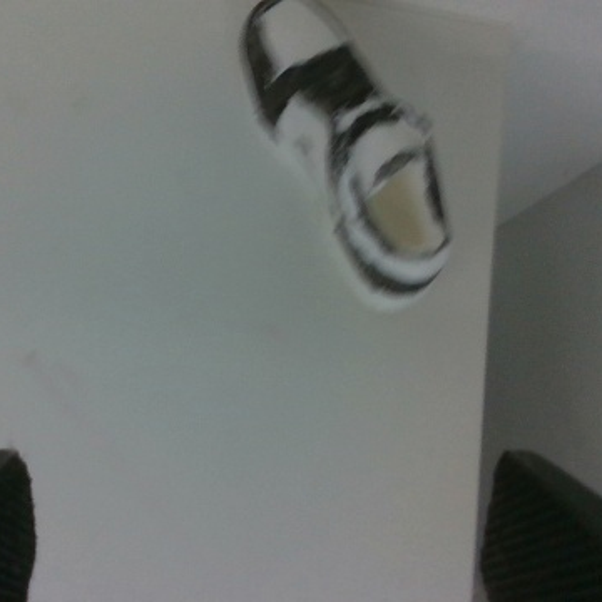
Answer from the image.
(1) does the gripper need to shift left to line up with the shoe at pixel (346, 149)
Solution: No
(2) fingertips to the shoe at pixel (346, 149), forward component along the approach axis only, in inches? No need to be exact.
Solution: The shoe at pixel (346, 149): 10 in.
